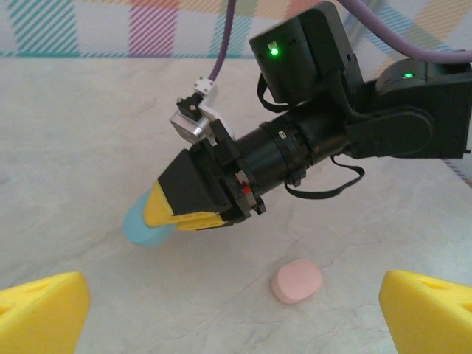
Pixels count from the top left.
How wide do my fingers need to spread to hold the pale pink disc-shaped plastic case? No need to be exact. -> approx. 40 millimeters
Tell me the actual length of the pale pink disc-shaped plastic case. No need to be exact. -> approx. 61 millimeters
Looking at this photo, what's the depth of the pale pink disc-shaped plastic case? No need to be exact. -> approx. 322 millimeters
